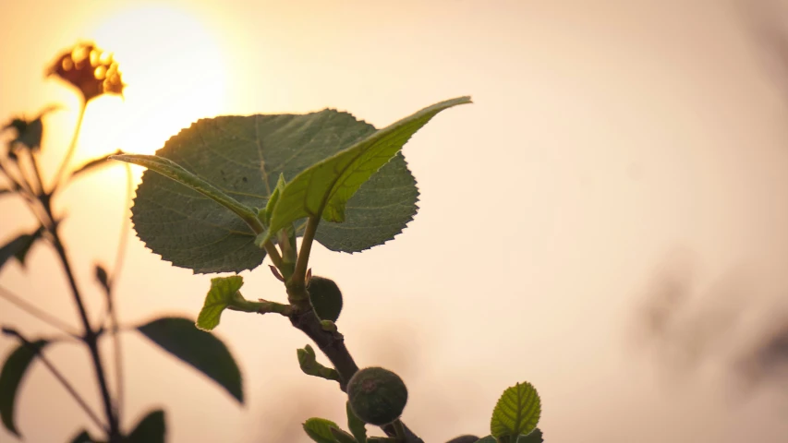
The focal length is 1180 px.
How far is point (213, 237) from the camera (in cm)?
37.1
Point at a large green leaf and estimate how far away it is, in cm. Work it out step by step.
Location: (254, 184)
Endpoints: (135, 203), (409, 173)
Size in the image = √((409 − 135)² + (203 − 173)²) = 276 px
Physical size ≈ 8.9 cm
Distance = focal length × physical size / size in the image = 1180 × 8.9 / 276 = 38.1 cm
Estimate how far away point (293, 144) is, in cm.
39.3
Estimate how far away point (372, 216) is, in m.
0.376
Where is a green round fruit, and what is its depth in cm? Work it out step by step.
Location: (377, 395)
Endpoints: (351, 377), (401, 413)
Size in the image = √((401 − 351)² + (413 − 377)²) = 62 px
Physical size ≈ 1.6 cm
Distance = focal length × physical size / size in the image = 1180 × 1.6 / 62 = 30.5 cm
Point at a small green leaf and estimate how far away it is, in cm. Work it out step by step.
Location: (346, 173)
Endpoints: (267, 232), (468, 97)
Size in the image = √((468 − 267)² + (232 − 97)²) = 242 px
Physical size ≈ 6.4 cm
Distance = focal length × physical size / size in the image = 1180 × 6.4 / 242 = 31.2 cm
